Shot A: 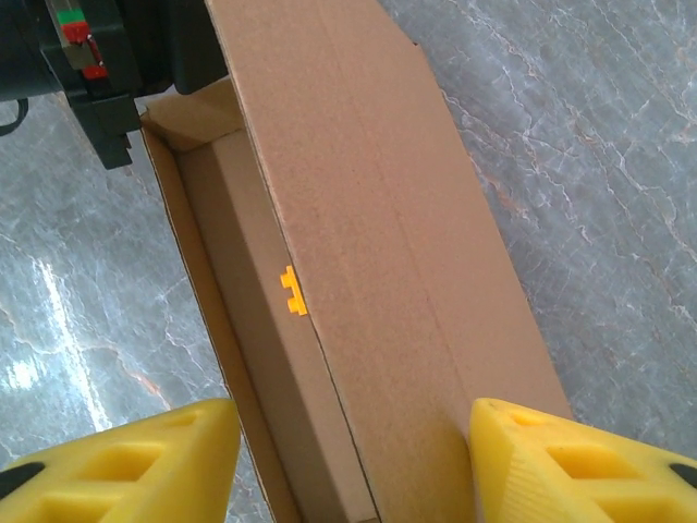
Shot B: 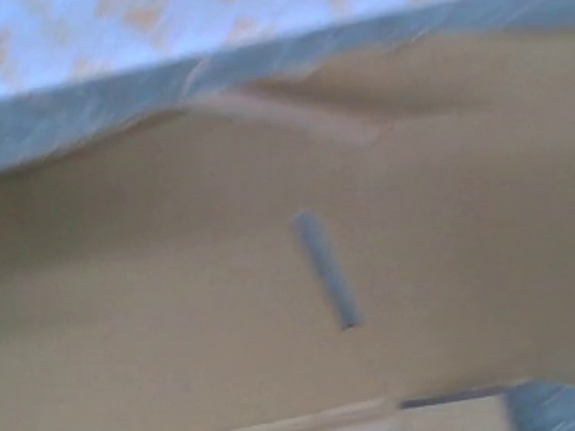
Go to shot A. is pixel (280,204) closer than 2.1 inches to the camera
No.

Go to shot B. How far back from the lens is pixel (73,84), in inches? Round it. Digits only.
22

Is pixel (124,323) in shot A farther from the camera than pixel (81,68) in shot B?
No.

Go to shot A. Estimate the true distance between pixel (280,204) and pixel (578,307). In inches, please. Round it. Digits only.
11

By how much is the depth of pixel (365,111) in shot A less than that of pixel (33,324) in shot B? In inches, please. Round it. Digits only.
6

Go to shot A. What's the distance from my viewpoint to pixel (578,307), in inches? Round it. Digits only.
12

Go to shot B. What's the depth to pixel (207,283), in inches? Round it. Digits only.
10

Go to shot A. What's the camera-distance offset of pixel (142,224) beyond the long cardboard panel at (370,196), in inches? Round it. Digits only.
7

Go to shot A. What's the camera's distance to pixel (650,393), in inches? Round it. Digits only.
12

